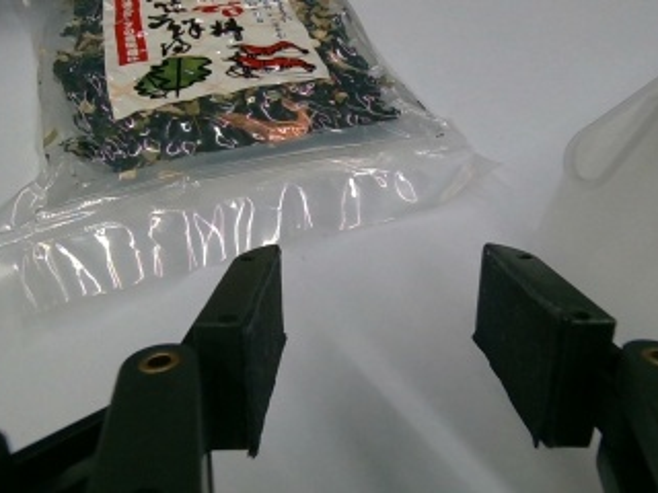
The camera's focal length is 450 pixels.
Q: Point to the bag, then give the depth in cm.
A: (206, 72), 20.9 centimetres
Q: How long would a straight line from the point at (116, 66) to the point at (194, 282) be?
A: About 12.1 centimetres.
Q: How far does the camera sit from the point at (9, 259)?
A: About 16.7 centimetres.
